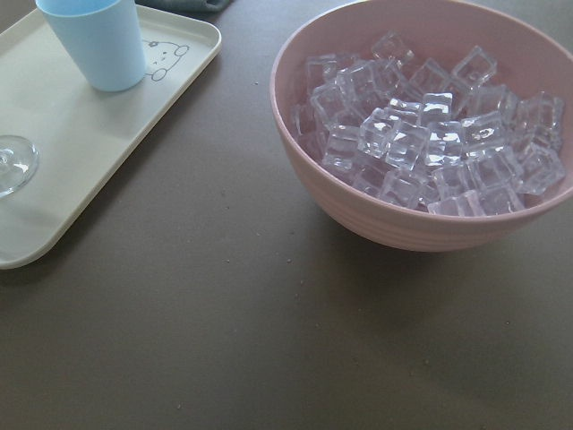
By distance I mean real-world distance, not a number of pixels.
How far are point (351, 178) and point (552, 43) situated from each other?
0.16m

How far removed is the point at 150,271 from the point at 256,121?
16.6 cm

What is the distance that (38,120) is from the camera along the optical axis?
38.1 centimetres

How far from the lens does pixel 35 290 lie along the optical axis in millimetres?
290

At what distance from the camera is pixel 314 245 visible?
30.7 centimetres

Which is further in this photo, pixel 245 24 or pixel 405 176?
pixel 245 24

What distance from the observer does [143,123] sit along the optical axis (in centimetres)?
37.7

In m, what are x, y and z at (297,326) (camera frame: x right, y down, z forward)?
(0.007, 0.072, 0.274)

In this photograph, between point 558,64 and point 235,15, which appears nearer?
point 558,64

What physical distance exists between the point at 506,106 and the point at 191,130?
25.5cm

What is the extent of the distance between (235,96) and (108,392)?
10.69 inches

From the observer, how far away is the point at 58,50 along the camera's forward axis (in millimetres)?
438

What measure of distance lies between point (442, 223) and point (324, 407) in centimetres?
13.0

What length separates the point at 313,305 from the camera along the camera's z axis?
0.28 m

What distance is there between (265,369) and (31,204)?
0.745 feet

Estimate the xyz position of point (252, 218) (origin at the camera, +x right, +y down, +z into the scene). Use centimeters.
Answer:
(-2.6, 0.0, 32.2)

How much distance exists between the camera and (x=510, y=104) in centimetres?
29.8

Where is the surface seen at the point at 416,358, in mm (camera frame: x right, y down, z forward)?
(82, 89, 262)

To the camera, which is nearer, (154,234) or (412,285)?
(412,285)

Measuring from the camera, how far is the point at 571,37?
17.32 inches

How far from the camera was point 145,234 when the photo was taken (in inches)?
12.39

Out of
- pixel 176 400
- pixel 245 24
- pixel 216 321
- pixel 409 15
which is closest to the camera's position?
pixel 176 400

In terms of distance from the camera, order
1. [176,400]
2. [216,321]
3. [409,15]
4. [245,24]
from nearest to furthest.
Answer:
[176,400] → [216,321] → [409,15] → [245,24]
